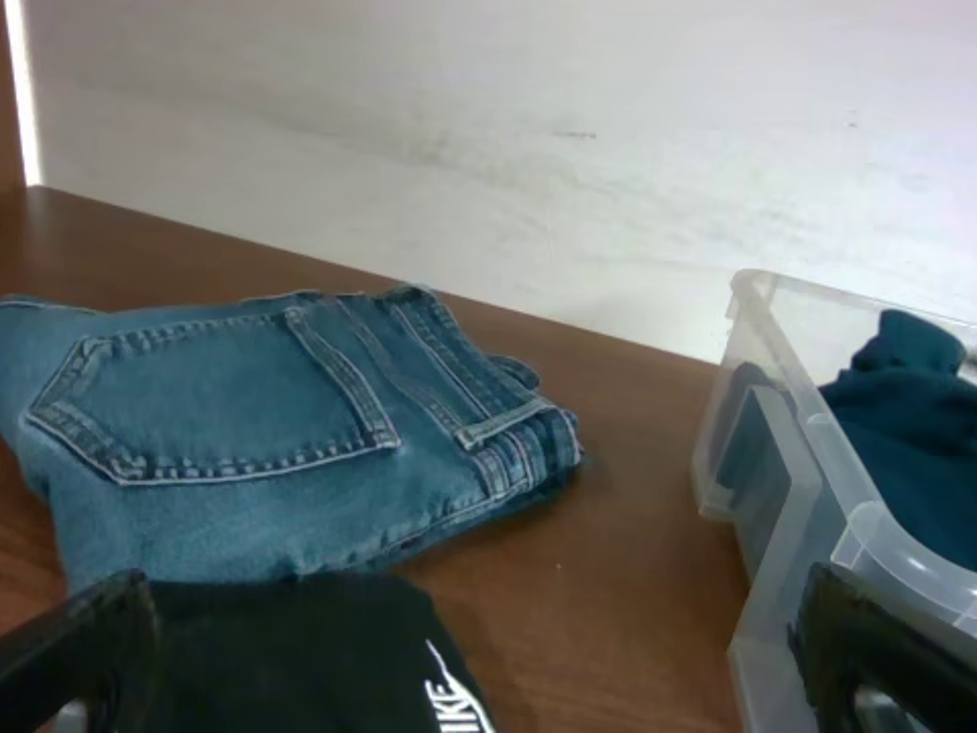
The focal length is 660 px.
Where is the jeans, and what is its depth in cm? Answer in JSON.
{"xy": [267, 438], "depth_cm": 31.1}
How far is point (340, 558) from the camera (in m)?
0.283
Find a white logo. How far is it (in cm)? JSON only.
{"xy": [448, 695], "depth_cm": 23.1}
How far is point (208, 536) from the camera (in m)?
0.265
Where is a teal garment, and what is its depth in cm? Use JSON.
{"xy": [973, 495], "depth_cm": 29.5}
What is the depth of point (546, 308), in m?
0.636
